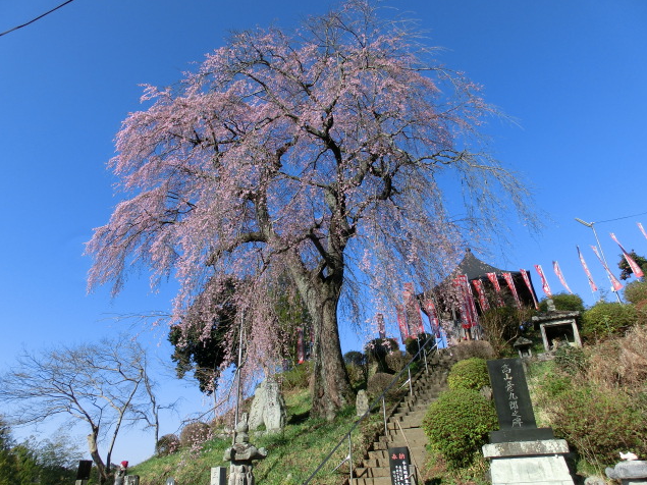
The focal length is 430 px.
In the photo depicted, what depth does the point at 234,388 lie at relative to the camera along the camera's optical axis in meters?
9.35

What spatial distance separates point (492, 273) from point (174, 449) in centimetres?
1403

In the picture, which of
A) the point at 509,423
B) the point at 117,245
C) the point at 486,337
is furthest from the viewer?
the point at 486,337

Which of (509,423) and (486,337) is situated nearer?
(509,423)

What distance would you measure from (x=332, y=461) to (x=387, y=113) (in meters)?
7.11

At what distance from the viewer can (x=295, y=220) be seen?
10422 millimetres

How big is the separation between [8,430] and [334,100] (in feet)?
61.2

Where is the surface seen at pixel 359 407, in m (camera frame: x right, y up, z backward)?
(0.76, -3.52, -9.24)

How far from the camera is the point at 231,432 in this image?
1027 centimetres

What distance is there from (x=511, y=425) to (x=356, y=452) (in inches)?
120

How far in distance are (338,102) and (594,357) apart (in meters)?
7.31

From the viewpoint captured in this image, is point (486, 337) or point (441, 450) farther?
point (486, 337)

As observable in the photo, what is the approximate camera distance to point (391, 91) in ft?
31.0

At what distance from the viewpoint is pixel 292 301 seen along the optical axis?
1156 cm

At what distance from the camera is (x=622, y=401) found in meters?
6.02

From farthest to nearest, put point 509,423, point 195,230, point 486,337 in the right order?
point 486,337 > point 195,230 > point 509,423

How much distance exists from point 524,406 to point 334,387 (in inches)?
193

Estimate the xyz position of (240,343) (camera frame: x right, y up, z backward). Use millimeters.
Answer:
(-1873, -2295, -9791)

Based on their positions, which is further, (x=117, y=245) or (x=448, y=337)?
(x=448, y=337)

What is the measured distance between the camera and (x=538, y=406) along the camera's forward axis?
7.57 metres

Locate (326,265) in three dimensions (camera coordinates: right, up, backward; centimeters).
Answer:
(7, -55, -1042)

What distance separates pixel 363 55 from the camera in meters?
9.40

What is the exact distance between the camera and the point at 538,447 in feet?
17.3
